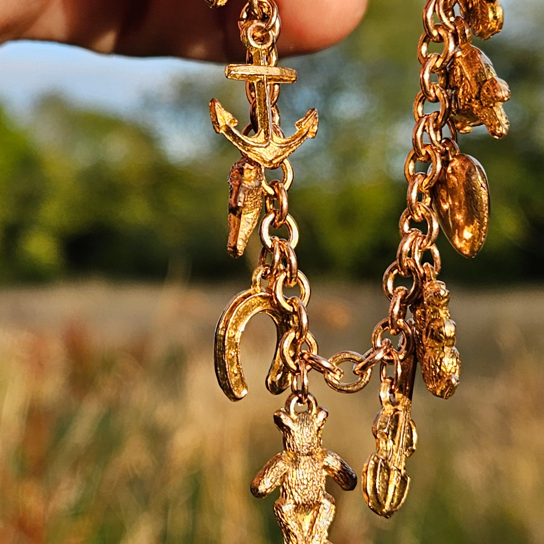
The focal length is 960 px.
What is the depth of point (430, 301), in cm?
11.9
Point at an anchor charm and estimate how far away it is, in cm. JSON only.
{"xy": [266, 130], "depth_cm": 12.0}
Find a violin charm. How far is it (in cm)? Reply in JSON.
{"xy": [392, 443], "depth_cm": 12.2}
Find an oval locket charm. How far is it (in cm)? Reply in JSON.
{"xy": [463, 204], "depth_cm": 12.3}
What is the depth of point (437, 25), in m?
0.12
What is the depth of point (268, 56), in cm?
12.2
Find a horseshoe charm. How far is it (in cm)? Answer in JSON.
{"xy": [234, 338], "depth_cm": 12.0}
